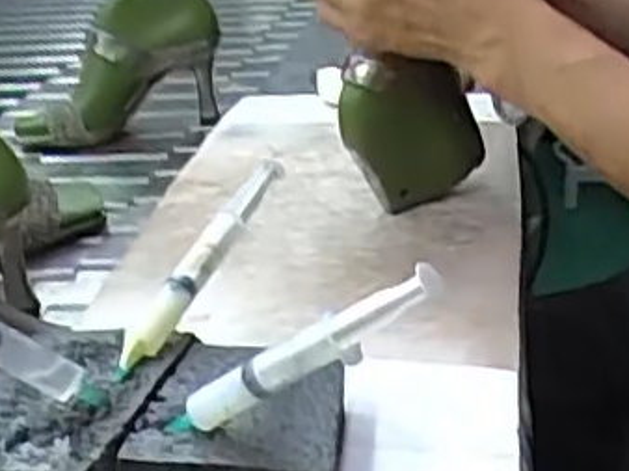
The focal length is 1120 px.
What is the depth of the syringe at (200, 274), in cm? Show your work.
Edges: (278, 161), (120, 372)
Real size ≈ 12.9 cm
Size in the image = √((278 − 120)² + (372 − 161)²) = 264 px
Depth = focal length × real size / size in the image = 1120 × 12.9 / 264 = 54.7 cm
